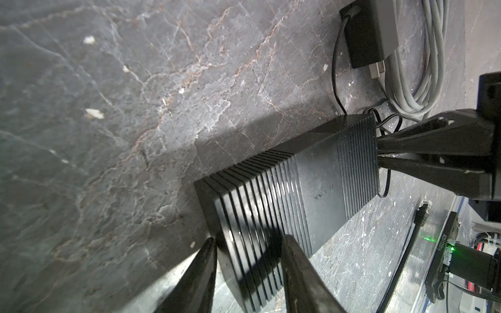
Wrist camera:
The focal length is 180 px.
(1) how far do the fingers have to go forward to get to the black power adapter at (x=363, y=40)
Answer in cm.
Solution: About 10.6 cm.
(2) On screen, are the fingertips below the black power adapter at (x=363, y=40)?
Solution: Yes.
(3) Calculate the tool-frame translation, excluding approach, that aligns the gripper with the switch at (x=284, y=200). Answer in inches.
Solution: Right by 0.8 in / up by 0.9 in.
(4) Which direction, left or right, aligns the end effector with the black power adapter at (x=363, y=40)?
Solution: Right.
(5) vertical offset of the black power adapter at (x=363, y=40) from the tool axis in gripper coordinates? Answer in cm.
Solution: Up by 9.7 cm.
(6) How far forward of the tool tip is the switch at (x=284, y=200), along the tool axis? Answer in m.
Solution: About 0.011 m.
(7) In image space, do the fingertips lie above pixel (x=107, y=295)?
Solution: Yes.
